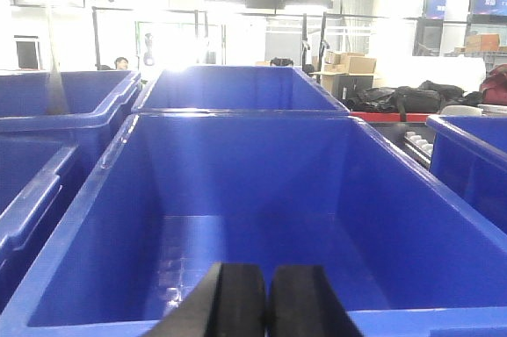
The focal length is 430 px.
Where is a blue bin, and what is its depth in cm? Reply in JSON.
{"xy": [213, 88], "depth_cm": 109.1}
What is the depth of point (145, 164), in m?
0.64
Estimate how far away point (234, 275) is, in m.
0.12
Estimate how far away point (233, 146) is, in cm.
67.4
